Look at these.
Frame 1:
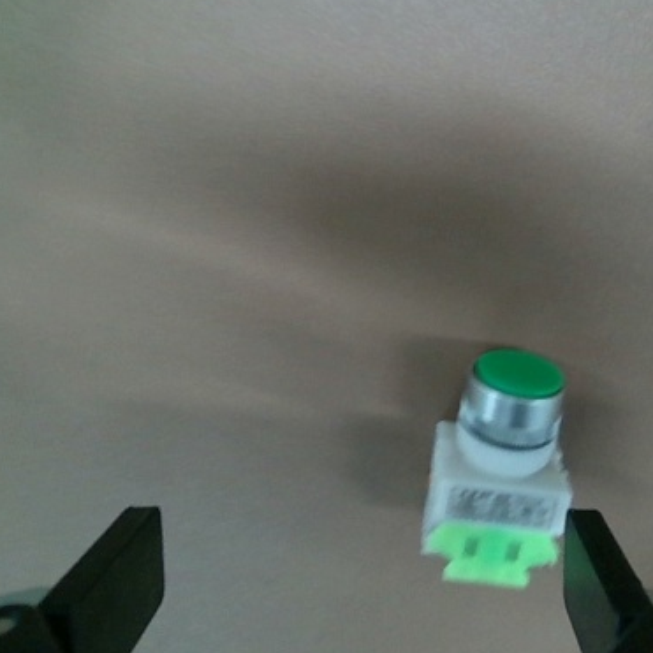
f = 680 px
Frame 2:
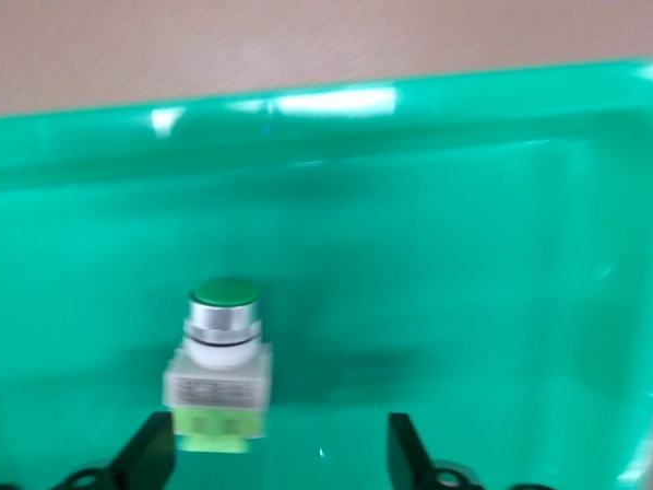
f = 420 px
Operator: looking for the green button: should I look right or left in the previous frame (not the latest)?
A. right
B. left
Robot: A
